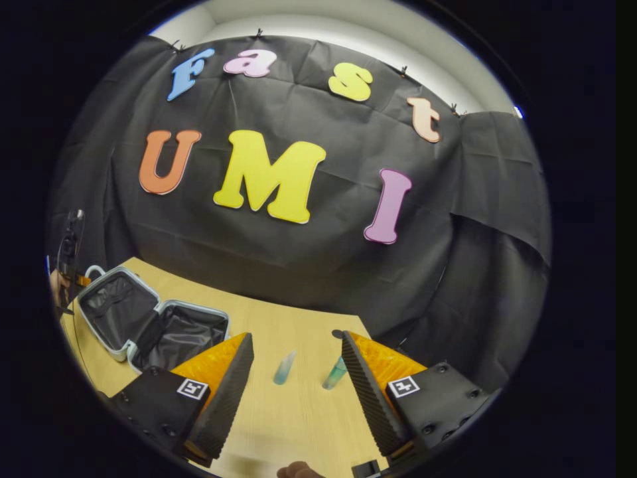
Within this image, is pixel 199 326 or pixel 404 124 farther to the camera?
pixel 404 124

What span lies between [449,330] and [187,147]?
150.3 cm

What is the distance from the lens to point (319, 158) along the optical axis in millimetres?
709

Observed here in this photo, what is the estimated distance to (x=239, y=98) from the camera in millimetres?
612

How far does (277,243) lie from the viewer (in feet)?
2.44

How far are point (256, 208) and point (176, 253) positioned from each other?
0.41 metres

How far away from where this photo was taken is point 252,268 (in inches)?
29.90

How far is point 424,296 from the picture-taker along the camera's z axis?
0.95 metres

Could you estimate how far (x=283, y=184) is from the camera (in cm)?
70.4

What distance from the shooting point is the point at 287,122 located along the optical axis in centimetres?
66.5

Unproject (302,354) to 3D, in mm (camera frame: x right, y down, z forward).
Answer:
(-40, 400, 552)

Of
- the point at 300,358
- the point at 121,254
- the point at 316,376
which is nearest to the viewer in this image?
the point at 316,376

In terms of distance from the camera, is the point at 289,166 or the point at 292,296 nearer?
the point at 289,166

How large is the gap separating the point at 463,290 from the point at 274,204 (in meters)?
0.97

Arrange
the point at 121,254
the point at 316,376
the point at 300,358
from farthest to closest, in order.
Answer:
1. the point at 121,254
2. the point at 300,358
3. the point at 316,376

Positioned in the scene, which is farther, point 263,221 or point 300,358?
point 263,221

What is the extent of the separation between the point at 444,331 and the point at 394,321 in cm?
28.6

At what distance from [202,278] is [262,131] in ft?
2.29

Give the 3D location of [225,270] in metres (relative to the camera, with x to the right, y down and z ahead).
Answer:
(-0.361, 0.140, 0.749)

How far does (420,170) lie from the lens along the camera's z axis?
0.80 metres

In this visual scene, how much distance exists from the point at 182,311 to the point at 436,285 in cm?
112.7

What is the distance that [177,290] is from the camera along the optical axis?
656mm

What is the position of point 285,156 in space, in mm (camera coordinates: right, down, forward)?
(-111, -334, 686)
